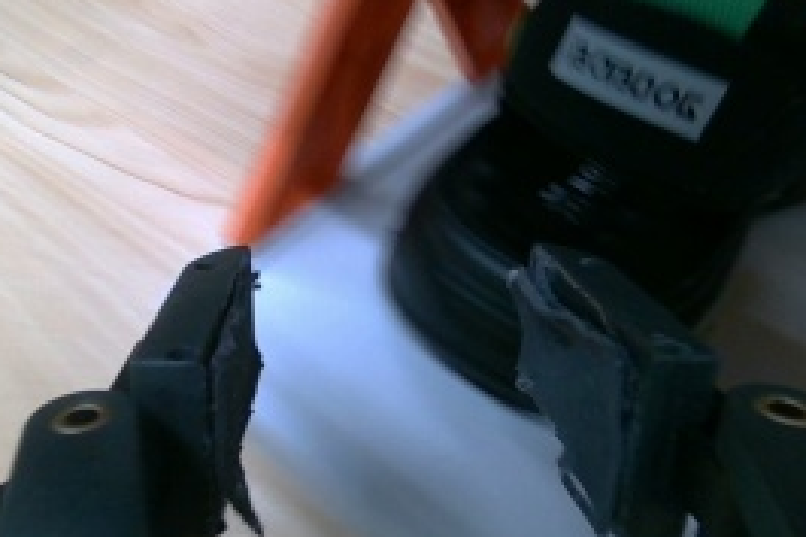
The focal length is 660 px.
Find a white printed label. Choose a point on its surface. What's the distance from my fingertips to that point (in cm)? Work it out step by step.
Where the fingertips would meet: at (387, 287), depth ≈ 11.2 cm
White printed label: at (619, 74), depth ≈ 10.9 cm
Ahead = object depth - fingertip depth = 10.9 - 11.2 = -0.3 cm
Right of the fingertips ≈ 3.8 cm
Down from the fingertips ≈ -3.5 cm
Total distance = sqrt(ahead^2 + right^2 + down^2) = sqrt((-0.3)^2 + 3.8^2 + (-3.5)^2) = 5.2 cm
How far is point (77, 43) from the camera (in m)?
0.27
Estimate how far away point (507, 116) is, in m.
0.15
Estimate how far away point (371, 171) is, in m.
0.20
